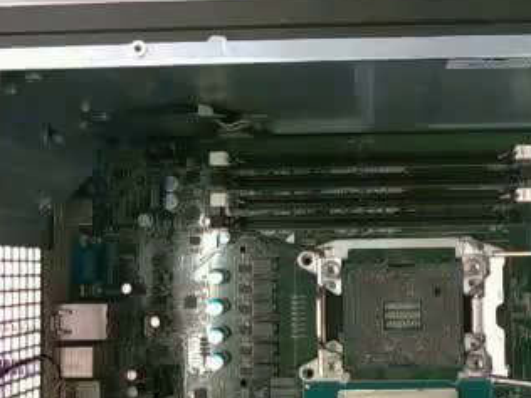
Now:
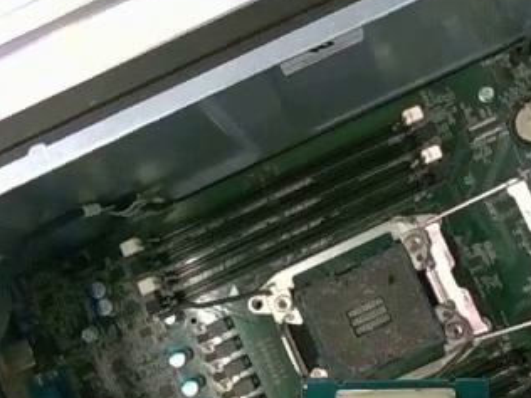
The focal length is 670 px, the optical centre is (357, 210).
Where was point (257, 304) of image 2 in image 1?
[307, 260]
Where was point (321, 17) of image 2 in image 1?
[514, 34]
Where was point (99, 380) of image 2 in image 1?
[136, 265]
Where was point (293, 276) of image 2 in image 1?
[350, 248]
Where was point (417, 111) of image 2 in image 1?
[530, 151]
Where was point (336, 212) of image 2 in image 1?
[414, 209]
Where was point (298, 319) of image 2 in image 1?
[337, 290]
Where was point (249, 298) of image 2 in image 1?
[302, 251]
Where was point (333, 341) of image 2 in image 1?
[361, 324]
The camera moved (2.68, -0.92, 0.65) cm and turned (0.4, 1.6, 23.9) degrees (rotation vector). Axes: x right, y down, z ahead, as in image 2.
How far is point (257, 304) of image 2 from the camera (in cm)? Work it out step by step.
In image 1: (307, 260)
Lens distortion: small
Corrected for the turn = (307, 260) rotated by (-0.4, -1.6, -23.9) degrees = (314, 285)
Shift in x = 314 - 257 = 57 px
Pixels from centre = 314 - 357 = -43 px
Depth = (focal length * move right - pixels from centre * move ahead) / shift = (670 * 2.68 - (-43) * 0.65) / 57 = (1795.6 - (-27.95)) / 57 = 1823.55 / 57 = 32.0 cm
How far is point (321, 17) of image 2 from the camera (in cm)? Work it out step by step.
In image 1: (514, 34)
Lens distortion: small
Corrected for the turn = (514, 34) rotated by (-0.4, -1.6, -23.9) degrees = (412, -5)
Shift in x = 412 - 321 = 91 px
Pixels from centre = 412 - 357 = 55 px
Depth = (focal length * move right - pixels from centre * move ahead) / shift = (670 * 2.68 - 55 * 0.65) / 91 = (1795.6 - 35.75) / 91 = 1759.85 / 91 = 19.3 cm
